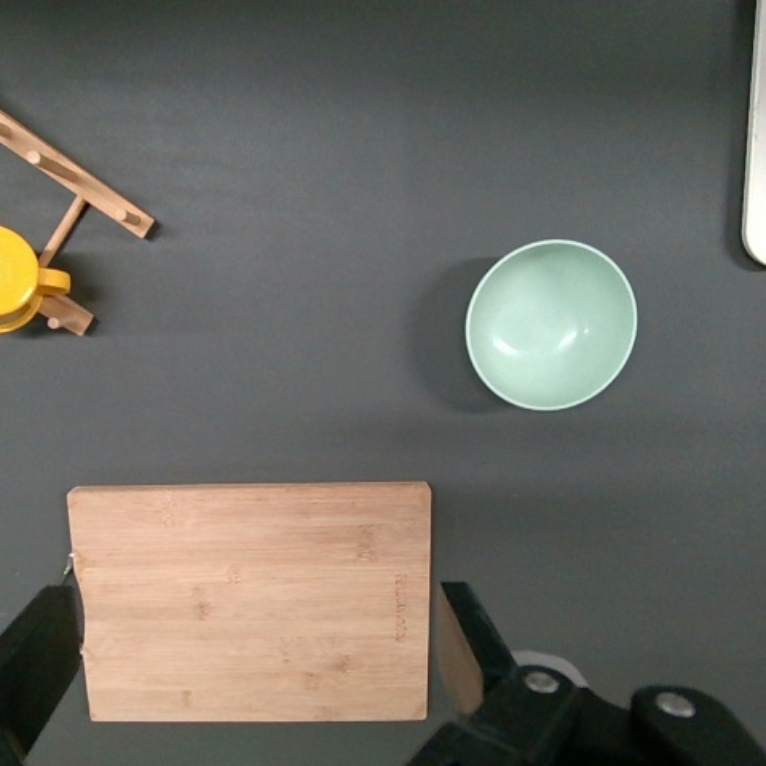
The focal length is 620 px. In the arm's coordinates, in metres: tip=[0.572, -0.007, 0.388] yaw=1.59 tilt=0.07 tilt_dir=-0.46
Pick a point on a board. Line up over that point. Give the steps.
Board: pixel (241, 602)
Spot straight below the gripper: (301, 392)
Offset right in the picture: about -0.059 m
Offset up in the picture: about -0.197 m
Picture right, in the arm's axes = (cos(yaw), sin(yaw)) = (cos(1.59), sin(1.59)) = (-0.019, 1.000)
Picture up, in the arm's axes = (-sin(yaw), cos(yaw)) = (-1.000, -0.019)
Move = offset right * picture right + offset up * picture up = -0.059 * (-0.019, 1.000) + (-0.197) * (-1.000, -0.019) = (0.198, -0.055) m
New position = tip + move = (0.572, -0.007) + (0.198, -0.055) = (0.770, -0.062) m
Length of the move = sqrt(0.198^2 + (-0.055)^2) = 0.205 m
Already lined up (within 0.02 m)? 0.205 >= 0.02, so no
